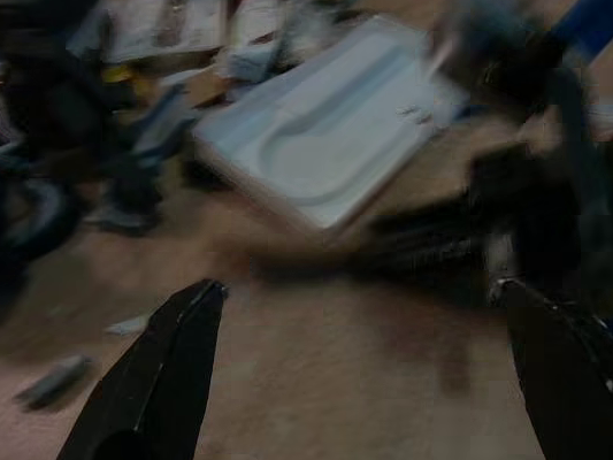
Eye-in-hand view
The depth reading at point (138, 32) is 43.2 centimetres.
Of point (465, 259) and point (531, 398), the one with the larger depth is point (465, 259).
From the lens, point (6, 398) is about 21.2 centimetres away.
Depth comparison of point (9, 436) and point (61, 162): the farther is point (61, 162).
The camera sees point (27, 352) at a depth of 22.8 centimetres.
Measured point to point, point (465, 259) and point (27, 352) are 21.3 centimetres apart.
